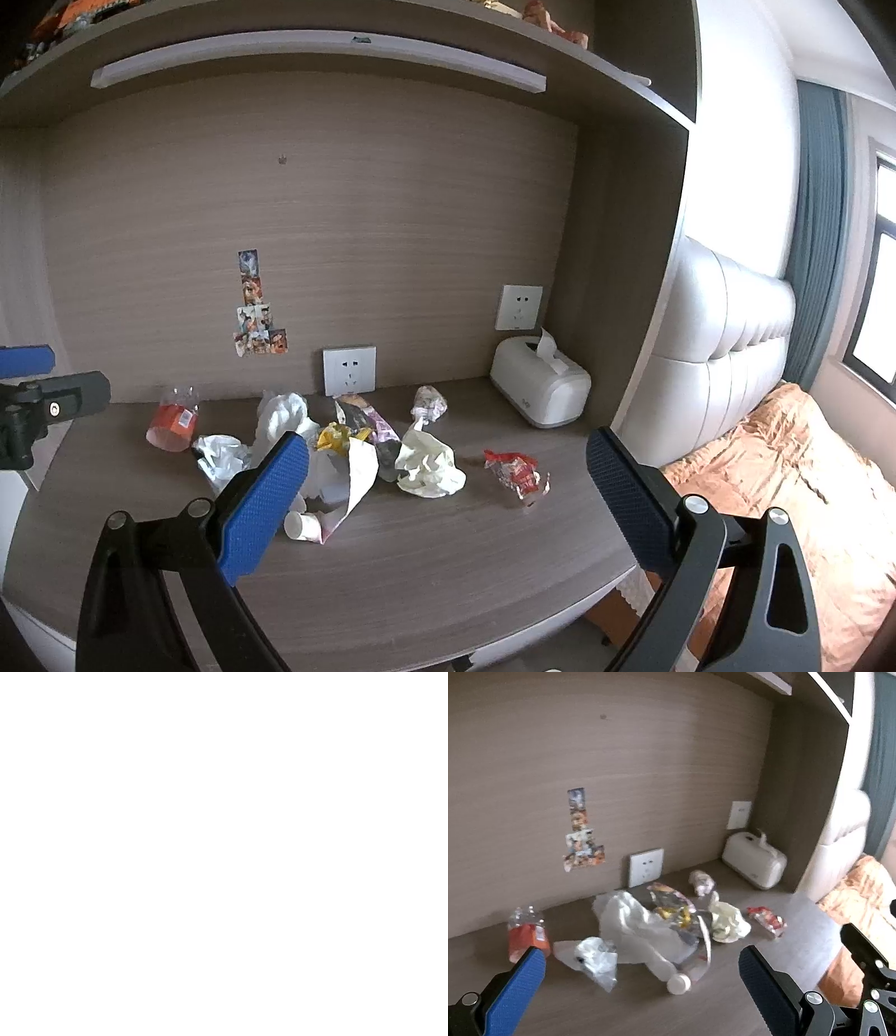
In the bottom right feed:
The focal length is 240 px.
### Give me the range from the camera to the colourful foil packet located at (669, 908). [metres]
roughly 0.447 m

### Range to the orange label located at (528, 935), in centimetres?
roughly 32.1 cm

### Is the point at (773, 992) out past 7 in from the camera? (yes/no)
no

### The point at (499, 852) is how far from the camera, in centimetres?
roughly 32.0 cm

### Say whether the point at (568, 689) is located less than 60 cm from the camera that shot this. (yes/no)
yes

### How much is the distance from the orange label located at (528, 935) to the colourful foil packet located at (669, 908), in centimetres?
roughly 26.6 cm

